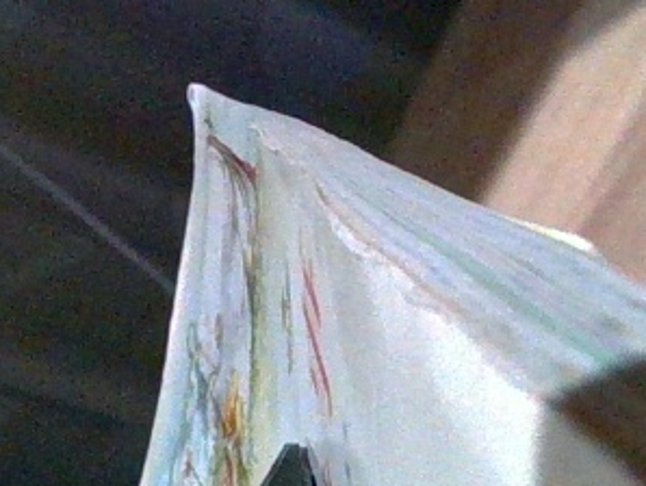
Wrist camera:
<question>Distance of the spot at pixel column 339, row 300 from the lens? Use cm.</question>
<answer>The distance between the lens and the spot at pixel column 339, row 300 is 9.2 centimeters.</answer>
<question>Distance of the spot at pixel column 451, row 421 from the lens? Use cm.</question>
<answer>The distance between the lens and the spot at pixel column 451, row 421 is 7.4 centimeters.</answer>
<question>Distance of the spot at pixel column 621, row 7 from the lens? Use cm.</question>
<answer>The distance between the lens and the spot at pixel column 621, row 7 is 35.7 centimeters.</answer>
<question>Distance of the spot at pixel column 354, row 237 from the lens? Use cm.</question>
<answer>The distance between the lens and the spot at pixel column 354, row 237 is 9.0 centimeters.</answer>
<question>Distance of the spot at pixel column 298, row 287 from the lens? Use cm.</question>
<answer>The distance between the lens and the spot at pixel column 298, row 287 is 10.6 centimeters.</answer>
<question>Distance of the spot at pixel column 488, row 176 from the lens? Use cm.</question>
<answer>The distance between the lens and the spot at pixel column 488, row 176 is 40.3 centimeters.</answer>
